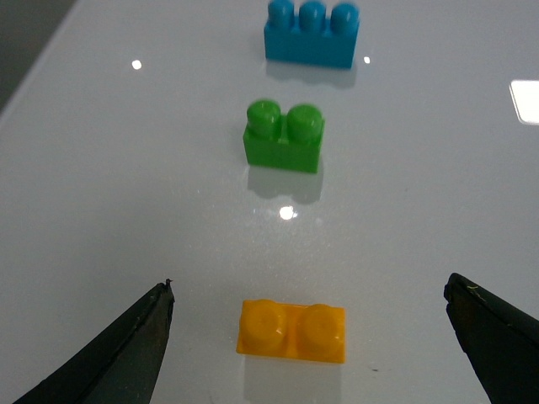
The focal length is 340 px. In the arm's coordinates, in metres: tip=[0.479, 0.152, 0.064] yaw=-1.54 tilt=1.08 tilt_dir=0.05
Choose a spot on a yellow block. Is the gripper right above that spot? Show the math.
Yellow block: at (292, 332)
Spot straight below the gripper: (288, 340)
Gap right in the picture ≈ 0.003 m
Gap up in the picture ≈ 0.005 m
Picture right, in the arm's axes = (cos(yaw), sin(yaw)) = (cos(-1.54), sin(-1.54)) = (0.031, -1.000)
Picture up, in the arm's axes = (-sin(yaw), cos(yaw)) = (1.000, 0.031)
Move = gap right × picture right + gap up × picture up = 0.003 × (0.031, -1.000) + 0.005 × (1.000, 0.031) = (0.005, -0.003) m
New position = tip + move = (0.479, 0.152) + (0.005, -0.003) = (0.484, 0.149) m
Length of the move = √(0.005² + (-0.003)²) = 0.006 m
Lined up (within 0.02 m)? 0.006 < 0.02, so yes
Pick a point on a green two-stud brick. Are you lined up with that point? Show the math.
Green two-stud brick: at (284, 137)
Spot straight below the gripper: (288, 340)
Gap right in the picture ≈ 0.000 m
Gap up in the picture ≈ 0.156 m
Picture right, in the arm's axes = (cos(yaw), sin(yaw)) = (cos(-1.54), sin(-1.54)) = (0.031, -1.000)
Picture up, in the arm's axes = (-sin(yaw), cos(yaw)) = (1.000, 0.031)
Move = gap right × picture right + gap up × picture up = 0.000 × (0.031, -1.000) + 0.156 × (1.000, 0.031) = (0.156, 0.005) m
New position = tip + move = (0.479, 0.152) + (0.156, 0.005) = (0.635, 0.157) m
Length of the move = √(0.156² + 0.005²) = 0.156 m
Lined up (within 0.02 m)? 0.156 ≥ 0.02, so no
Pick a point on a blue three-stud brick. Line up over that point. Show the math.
Blue three-stud brick: at (312, 34)
Spot straight below the gripper: (288, 340)
Gap right in the picture ≈ 0.030 m
Gap up in the picture ≈ 0.291 m
Picture right, in the arm's axes = (cos(yaw), sin(yaw)) = (cos(-1.54), sin(-1.54)) = (0.031, -1.000)
Picture up, in the arm's axes = (-sin(yaw), cos(yaw)) = (1.000, 0.031)
Move = gap right × picture right + gap up × picture up = 0.030 × (0.031, -1.000) + 0.291 × (1.000, 0.031) = (0.292, -0.021) m
New position = tip + move = (0.479, 0.152) + (0.292, -0.021) = (0.771, 0.131) m
Length of the move = √(0.292² + (-0.021)²) = 0.293 m
Lined up before the move (within 0.02 m)? 0.293 ≥ 0.02, so no
